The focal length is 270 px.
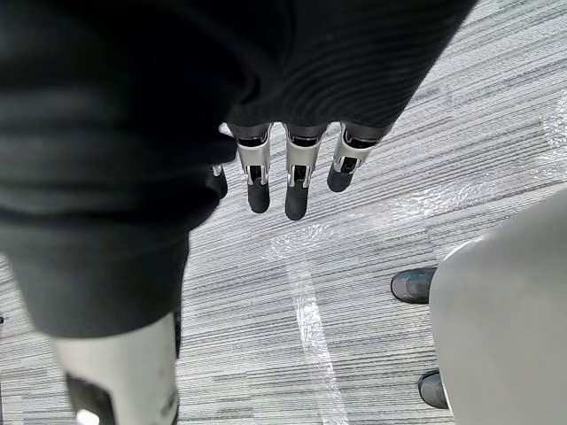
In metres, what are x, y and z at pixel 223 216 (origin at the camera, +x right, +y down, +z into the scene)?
(-0.135, -0.016, 0.686)

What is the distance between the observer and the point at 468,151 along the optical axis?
1.631 feet

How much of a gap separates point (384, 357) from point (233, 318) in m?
0.34

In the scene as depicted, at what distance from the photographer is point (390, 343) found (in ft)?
1.68

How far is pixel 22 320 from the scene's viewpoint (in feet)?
3.18

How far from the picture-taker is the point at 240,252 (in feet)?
2.15

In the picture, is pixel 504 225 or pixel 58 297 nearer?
pixel 58 297

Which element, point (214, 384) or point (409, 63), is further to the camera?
point (214, 384)

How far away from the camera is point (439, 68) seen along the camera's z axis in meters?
0.53

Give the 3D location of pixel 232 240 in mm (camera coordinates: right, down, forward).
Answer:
(-110, 45, 669)

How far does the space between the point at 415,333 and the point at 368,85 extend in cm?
54.8

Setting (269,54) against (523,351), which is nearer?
(269,54)

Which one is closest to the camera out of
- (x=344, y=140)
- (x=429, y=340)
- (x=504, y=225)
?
(x=344, y=140)

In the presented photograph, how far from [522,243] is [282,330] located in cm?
52.2

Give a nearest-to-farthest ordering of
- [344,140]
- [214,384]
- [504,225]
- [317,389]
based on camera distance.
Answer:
[344,140]
[504,225]
[317,389]
[214,384]

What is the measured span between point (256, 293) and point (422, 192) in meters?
0.41

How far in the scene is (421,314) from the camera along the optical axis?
49.8cm

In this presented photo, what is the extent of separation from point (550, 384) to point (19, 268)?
0.21m

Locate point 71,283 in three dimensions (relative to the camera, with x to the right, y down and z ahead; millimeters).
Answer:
(-34, 10, 44)

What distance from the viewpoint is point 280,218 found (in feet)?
2.04

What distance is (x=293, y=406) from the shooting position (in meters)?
0.57

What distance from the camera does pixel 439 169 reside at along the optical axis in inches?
20.08

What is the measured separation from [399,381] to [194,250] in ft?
1.79
